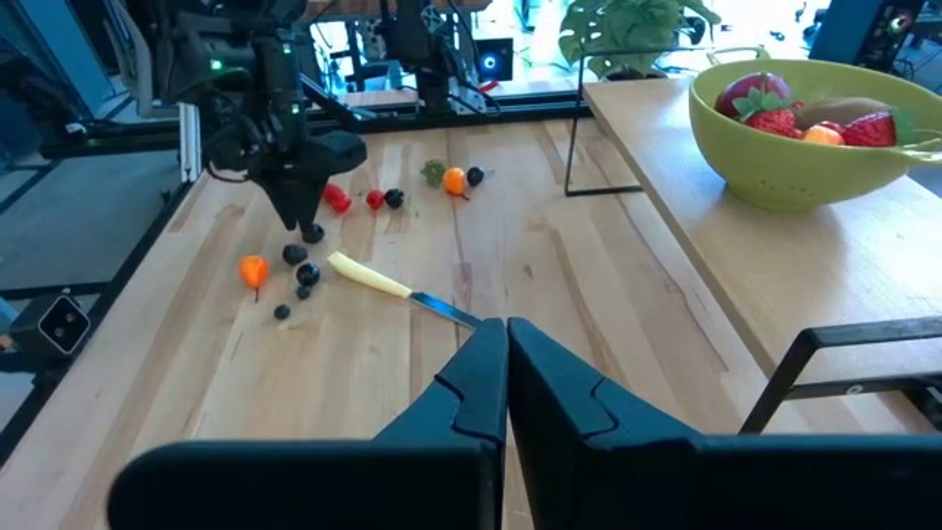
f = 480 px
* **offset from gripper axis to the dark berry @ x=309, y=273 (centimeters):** left 17.8, down 13.0
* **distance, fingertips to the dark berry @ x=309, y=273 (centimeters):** 43.1
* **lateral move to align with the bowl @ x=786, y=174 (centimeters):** right 18.1
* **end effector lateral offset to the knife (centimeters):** left 13.7
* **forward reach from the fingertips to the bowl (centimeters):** 19.1
